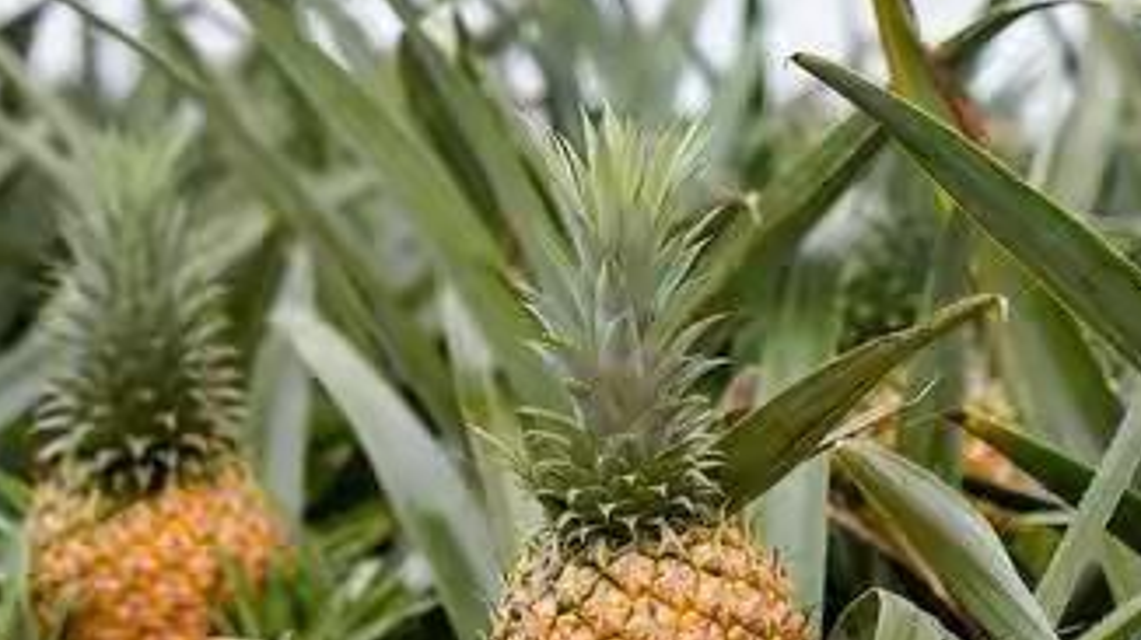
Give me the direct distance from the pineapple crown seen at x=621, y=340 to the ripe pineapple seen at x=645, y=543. 0.08 meters
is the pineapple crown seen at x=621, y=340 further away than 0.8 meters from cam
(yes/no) Yes
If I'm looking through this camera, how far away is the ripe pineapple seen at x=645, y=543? 1.50 meters
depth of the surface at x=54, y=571 1.84 meters
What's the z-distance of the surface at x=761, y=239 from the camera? 1.77 meters
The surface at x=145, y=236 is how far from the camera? 1.85 meters
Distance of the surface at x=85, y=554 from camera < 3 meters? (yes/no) Yes
